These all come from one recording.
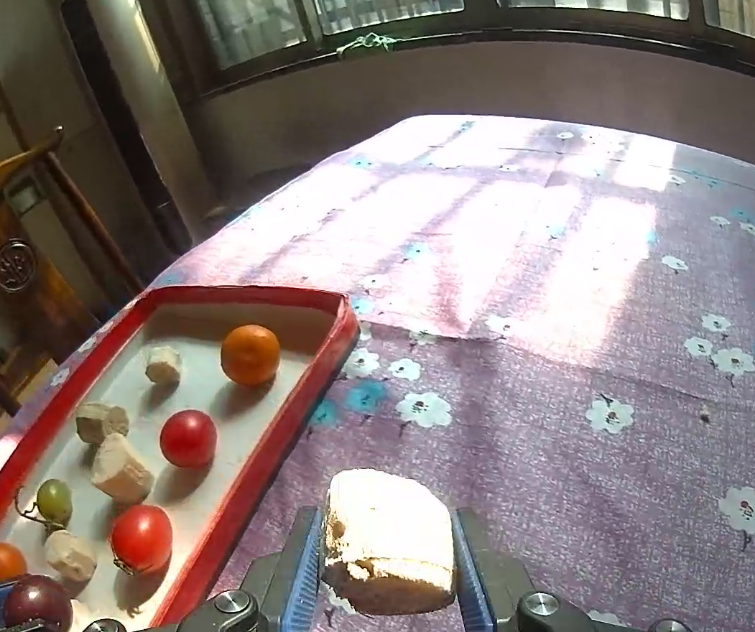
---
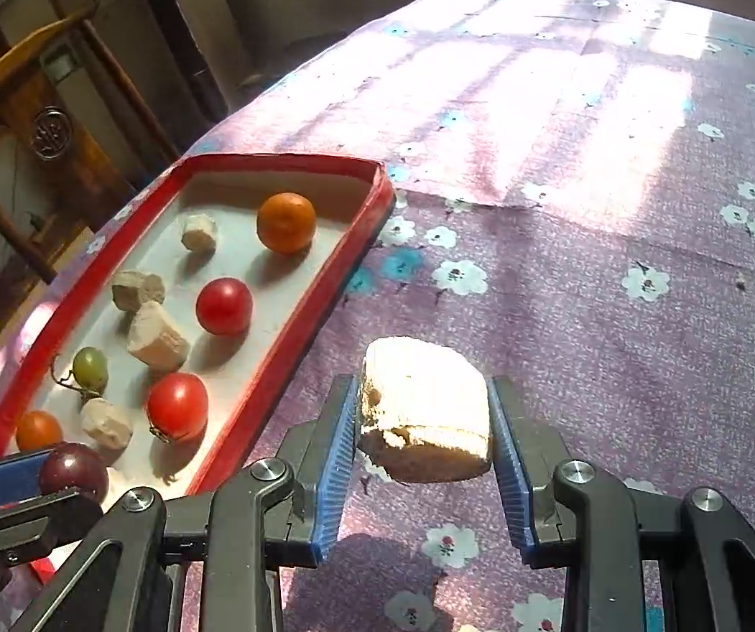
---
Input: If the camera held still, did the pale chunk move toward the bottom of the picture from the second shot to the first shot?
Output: yes
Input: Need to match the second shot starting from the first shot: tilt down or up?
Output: down
